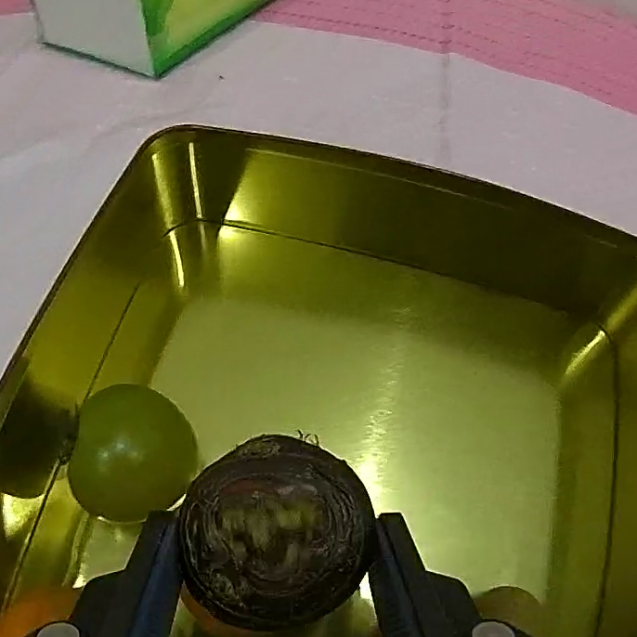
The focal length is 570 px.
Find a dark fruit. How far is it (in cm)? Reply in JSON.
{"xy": [278, 520], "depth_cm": 10.2}
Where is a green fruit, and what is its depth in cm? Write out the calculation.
Position in the image: (133, 461)
Endpoints: (121, 521), (150, 388)
Size in pixels = √((150 − 121)² + (521 − 388)²) = 136 px
Actual size ≈ 3.6 cm
Distance from the camera = focal length × actual size / size in pixels = 570 × 3.6 / 136 = 15.1 cm
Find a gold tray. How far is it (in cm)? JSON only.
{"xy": [489, 348], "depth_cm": 18.8}
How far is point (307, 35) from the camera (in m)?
0.28
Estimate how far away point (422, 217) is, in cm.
17.8
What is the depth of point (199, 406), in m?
0.18
